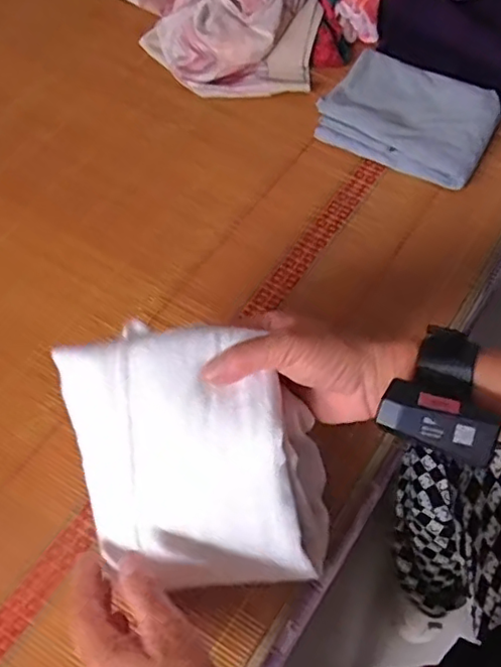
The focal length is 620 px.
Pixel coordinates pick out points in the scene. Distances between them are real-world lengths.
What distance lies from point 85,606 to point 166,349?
0.545 feet

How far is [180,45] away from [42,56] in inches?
6.71

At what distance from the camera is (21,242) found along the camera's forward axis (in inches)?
25.47

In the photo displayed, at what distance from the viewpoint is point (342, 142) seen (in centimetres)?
68.5

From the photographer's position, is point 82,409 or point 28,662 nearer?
point 82,409

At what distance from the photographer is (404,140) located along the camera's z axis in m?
0.658

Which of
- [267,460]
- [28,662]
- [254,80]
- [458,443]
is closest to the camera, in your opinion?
[458,443]

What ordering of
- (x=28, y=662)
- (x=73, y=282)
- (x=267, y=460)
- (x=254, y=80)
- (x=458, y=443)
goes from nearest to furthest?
1. (x=458, y=443)
2. (x=267, y=460)
3. (x=28, y=662)
4. (x=73, y=282)
5. (x=254, y=80)

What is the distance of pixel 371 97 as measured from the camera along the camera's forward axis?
27.03 inches

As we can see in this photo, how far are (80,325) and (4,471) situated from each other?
0.143m

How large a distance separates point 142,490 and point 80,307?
0.250 metres

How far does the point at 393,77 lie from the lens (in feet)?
2.295

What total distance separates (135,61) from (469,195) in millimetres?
438

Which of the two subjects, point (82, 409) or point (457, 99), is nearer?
point (82, 409)

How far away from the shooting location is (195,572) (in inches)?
17.11

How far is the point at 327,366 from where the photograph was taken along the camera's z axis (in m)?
0.385

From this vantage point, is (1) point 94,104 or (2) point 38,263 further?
(1) point 94,104

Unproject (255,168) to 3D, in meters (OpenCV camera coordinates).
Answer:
(0.008, -0.183, 0.690)

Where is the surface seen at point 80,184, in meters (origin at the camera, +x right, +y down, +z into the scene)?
(-0.175, -0.156, 0.678)

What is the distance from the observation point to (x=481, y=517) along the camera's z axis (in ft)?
1.794

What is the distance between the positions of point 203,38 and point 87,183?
23.5 cm

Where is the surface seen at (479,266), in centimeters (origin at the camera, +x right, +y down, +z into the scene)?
(25.1, -7.3, 64.7)

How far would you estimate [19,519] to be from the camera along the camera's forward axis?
52.0 centimetres
